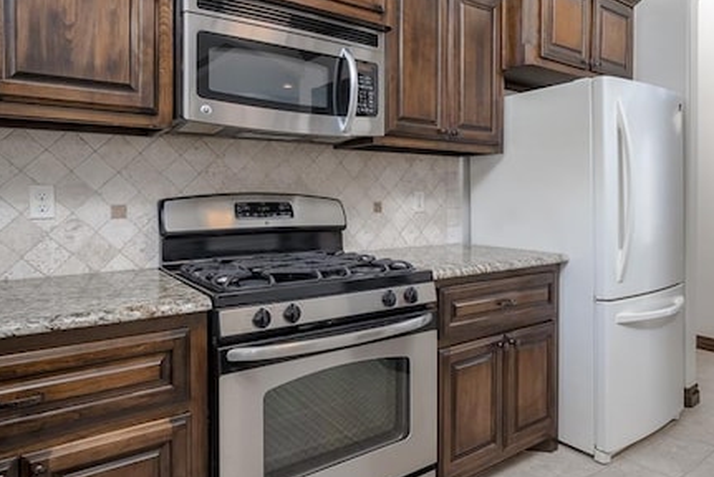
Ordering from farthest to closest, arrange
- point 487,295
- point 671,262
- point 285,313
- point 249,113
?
1. point 671,262
2. point 487,295
3. point 249,113
4. point 285,313

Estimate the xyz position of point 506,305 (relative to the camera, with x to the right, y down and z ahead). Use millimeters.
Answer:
(612, 276, 2204)

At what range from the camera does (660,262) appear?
8.36 ft

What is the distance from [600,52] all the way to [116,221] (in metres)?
2.49

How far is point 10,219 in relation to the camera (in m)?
1.72

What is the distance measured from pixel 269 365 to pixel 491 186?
1.70 meters

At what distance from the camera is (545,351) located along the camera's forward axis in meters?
2.39

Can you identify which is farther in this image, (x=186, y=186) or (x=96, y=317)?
(x=186, y=186)

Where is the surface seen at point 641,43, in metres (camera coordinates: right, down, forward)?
(1.60, -1.09, 3.02)

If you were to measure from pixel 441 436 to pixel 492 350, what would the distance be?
40 cm

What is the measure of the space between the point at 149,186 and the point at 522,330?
1601 mm

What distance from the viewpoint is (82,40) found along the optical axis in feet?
5.08

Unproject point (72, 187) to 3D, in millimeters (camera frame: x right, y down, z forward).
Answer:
(-967, -171, 1828)

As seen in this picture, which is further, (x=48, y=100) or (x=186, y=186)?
(x=186, y=186)

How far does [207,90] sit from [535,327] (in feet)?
5.38

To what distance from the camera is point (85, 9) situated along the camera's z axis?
1552 mm

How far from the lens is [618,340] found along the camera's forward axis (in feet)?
7.73

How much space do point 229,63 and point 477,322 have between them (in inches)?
51.4

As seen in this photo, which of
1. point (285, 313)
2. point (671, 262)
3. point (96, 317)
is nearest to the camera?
point (96, 317)

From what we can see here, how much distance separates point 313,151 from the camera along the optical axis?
2357 mm

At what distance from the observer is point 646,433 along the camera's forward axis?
2.52 m

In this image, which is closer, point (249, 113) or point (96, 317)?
point (96, 317)

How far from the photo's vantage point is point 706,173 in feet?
13.4
